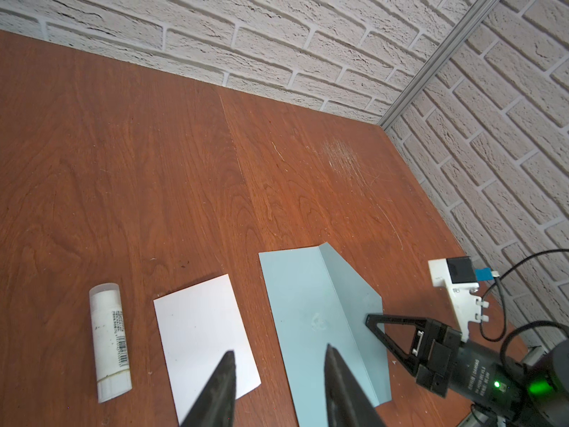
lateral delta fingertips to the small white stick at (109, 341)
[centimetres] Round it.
left: 16 centimetres
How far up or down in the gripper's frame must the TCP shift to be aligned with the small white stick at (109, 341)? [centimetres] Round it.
down: 10 centimetres
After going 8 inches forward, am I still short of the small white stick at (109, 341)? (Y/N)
N
